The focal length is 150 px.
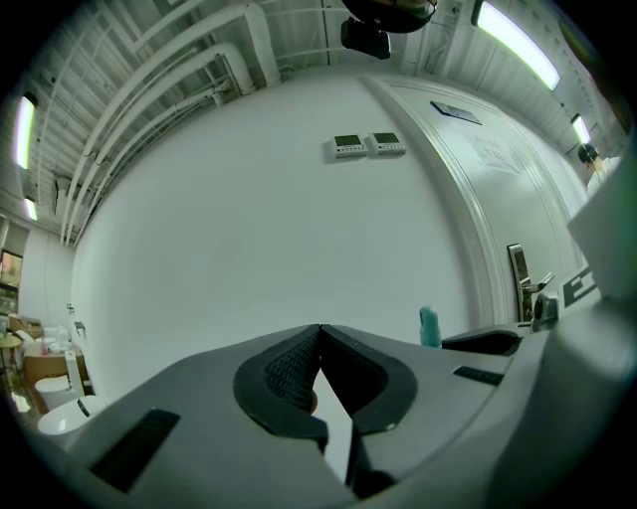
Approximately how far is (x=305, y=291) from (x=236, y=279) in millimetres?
154

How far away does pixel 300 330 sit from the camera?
0.094m

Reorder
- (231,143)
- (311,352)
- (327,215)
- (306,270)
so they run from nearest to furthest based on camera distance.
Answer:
(311,352), (306,270), (327,215), (231,143)

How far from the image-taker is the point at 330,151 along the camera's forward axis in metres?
0.365

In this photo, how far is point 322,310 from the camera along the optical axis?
0.264m

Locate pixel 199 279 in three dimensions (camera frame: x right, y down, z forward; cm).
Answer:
(-29.3, 6.6, 31.0)

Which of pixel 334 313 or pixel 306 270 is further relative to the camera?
pixel 306 270

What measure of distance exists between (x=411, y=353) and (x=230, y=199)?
459 millimetres

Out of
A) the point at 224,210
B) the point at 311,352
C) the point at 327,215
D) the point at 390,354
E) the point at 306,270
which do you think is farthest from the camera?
the point at 224,210

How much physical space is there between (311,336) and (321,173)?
360 mm

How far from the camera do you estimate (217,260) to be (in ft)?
1.038

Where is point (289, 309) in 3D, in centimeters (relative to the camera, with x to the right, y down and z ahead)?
(-5.6, 10.7, 27.1)

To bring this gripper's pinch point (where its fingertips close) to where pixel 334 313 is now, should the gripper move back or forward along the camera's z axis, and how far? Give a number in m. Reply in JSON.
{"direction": "forward", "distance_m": 0.151}

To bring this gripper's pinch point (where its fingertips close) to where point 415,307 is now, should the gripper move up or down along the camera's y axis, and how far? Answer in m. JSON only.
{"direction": "down", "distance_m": 0.049}

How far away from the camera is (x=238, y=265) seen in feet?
1.005

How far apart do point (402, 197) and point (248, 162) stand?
44.1 centimetres

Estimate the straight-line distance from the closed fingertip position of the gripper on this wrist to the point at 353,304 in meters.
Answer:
0.166

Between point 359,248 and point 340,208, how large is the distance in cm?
9.7

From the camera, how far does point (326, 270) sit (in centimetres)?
28.2

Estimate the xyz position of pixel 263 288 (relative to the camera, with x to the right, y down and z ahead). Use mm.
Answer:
(-112, 72, 287)

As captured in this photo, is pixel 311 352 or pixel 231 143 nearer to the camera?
pixel 311 352

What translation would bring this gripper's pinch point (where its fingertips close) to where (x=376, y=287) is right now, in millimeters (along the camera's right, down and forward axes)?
(99, 11, 154)

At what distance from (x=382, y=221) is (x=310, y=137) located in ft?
1.122

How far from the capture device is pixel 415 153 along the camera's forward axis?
13.42 inches

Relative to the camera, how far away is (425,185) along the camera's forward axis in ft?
1.020

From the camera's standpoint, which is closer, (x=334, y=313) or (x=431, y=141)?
(x=334, y=313)

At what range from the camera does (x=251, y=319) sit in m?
0.273
